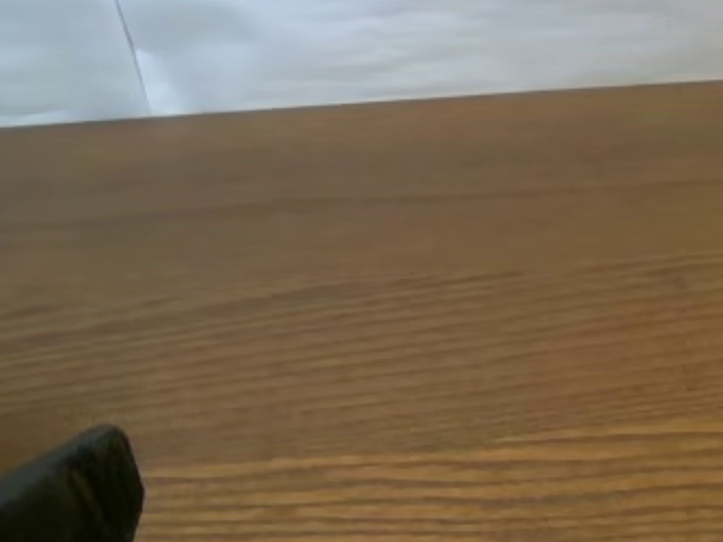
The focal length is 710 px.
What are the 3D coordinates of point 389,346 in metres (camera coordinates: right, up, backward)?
(0.015, -0.038, -0.364)

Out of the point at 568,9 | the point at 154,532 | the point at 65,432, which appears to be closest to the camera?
the point at 154,532

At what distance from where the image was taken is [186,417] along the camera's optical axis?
0.34 meters

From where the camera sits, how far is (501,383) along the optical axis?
0.33 meters

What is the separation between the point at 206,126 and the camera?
61.8 centimetres

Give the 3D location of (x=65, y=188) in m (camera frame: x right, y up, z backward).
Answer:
(-0.212, 0.061, -0.554)

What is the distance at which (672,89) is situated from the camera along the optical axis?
0.58 meters

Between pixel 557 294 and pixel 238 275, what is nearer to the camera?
pixel 557 294

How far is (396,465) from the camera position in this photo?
30.4cm

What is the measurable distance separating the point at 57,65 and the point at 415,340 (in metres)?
0.43

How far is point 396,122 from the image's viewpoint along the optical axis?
0.58 metres

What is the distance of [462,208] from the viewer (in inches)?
18.28

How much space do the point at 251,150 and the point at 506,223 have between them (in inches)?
8.93

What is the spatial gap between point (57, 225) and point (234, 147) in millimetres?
140

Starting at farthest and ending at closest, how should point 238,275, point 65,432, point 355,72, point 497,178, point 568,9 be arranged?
point 355,72 → point 568,9 → point 497,178 → point 238,275 → point 65,432

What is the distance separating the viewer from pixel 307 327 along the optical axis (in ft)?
1.27

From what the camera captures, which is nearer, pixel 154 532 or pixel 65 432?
pixel 154 532

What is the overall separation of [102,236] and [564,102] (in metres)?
0.37

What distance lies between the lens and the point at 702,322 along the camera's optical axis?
0.34 meters

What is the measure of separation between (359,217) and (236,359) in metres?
0.14

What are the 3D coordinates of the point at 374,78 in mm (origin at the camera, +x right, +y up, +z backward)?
(13, 166, -612)

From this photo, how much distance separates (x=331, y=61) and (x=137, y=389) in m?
0.34

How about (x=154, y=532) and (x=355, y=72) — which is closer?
(x=154, y=532)
